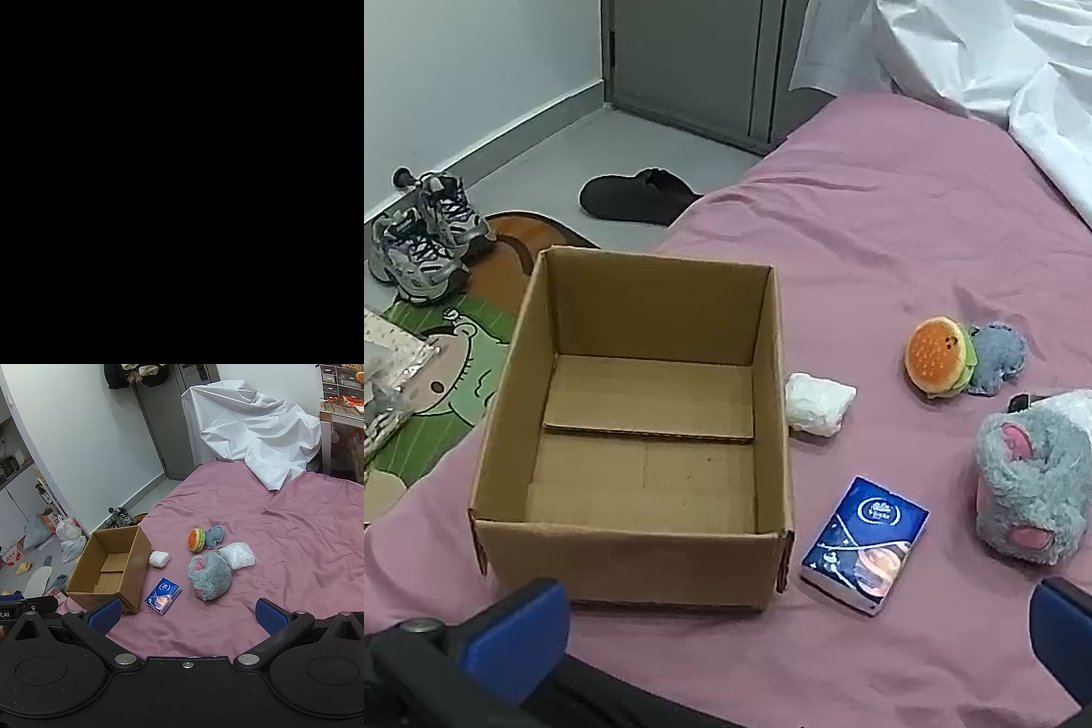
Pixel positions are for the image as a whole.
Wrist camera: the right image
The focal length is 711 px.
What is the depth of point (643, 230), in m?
1.313
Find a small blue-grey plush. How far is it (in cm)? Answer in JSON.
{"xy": [1001, 356], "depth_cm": 50.2}
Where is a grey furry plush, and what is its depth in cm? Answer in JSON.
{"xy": [1034, 489], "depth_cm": 38.3}
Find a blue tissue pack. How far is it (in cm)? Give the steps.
Pixel: (865, 544)
Edges: (824, 525), (903, 566)
Size in pixels = √((903 − 824)² + (566 − 525)²) = 89 px
Real size ≈ 5.1 cm
Depth = focal length × real size ÷ size in pixels = 711 × 5.1 ÷ 89 = 40.7 cm
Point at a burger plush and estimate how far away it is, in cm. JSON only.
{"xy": [941, 353], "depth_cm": 48.3}
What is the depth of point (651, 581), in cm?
33.8
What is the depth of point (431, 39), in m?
1.094
